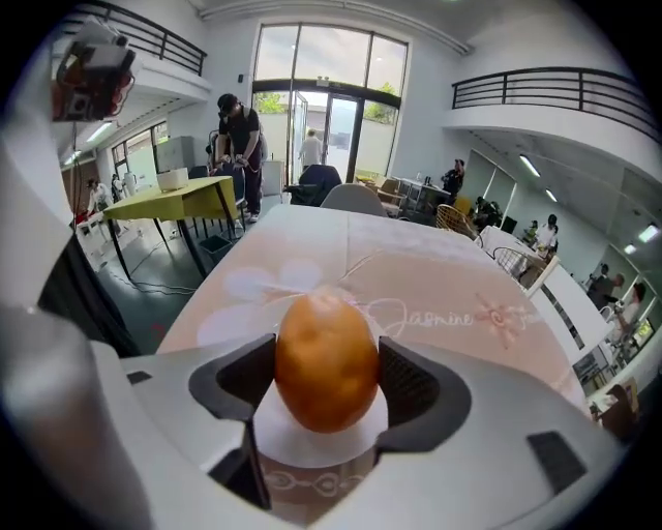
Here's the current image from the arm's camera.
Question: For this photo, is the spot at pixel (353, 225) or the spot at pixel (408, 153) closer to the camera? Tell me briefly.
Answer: It looks like the spot at pixel (353, 225) is nearer.

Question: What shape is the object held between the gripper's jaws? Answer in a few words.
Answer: Rounded, like an egg

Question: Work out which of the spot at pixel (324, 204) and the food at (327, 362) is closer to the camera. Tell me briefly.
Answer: Closer: the food at (327, 362)

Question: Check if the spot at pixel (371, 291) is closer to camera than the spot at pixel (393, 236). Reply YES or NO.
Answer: YES

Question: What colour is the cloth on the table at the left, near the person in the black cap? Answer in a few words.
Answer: Yellow-green

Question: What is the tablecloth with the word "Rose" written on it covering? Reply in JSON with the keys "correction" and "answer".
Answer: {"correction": "The word written on the tablecloth is \"Jasmine\", not \"Rose\".", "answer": "The table in front of the gripper"}

